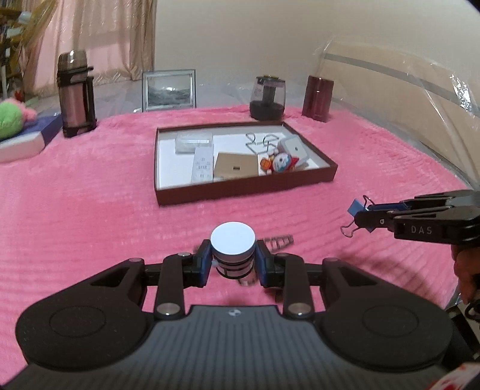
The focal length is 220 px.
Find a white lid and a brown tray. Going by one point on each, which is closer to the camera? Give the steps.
White lid: at (230, 238), depth: about 14.0 cm
Brown tray: at (179, 193), depth: about 33.9 cm
Compare the depths: 14.0 < 33.9
Answer: white lid
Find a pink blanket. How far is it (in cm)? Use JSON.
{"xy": [79, 209], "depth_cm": 31.3}
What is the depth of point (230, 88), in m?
1.253
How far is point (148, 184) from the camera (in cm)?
38.9
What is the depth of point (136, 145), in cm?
51.3
